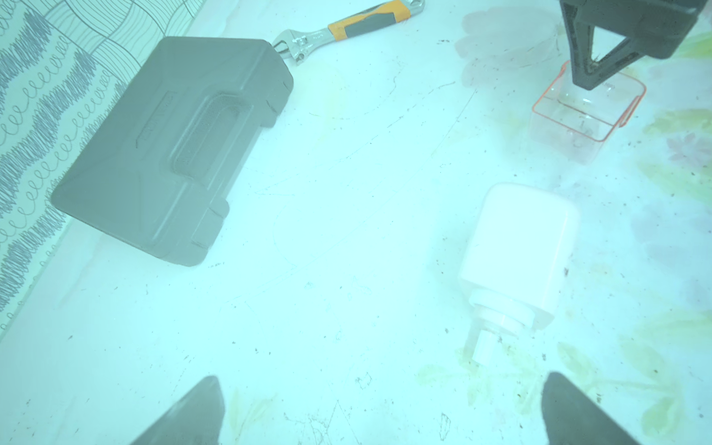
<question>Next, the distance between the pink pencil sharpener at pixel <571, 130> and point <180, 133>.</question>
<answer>About 36.6 centimetres</answer>
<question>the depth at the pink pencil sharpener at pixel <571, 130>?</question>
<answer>About 26.7 centimetres</answer>
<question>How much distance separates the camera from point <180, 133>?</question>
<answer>About 35.2 centimetres</answer>
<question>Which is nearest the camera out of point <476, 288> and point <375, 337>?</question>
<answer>Point <476, 288></answer>
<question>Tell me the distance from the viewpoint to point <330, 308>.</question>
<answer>About 29.2 centimetres</answer>
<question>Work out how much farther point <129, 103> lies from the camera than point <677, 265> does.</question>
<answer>About 19.3 centimetres</answer>
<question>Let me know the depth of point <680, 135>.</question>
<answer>About 23.4 centimetres</answer>
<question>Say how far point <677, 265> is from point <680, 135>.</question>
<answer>About 9.8 centimetres</answer>
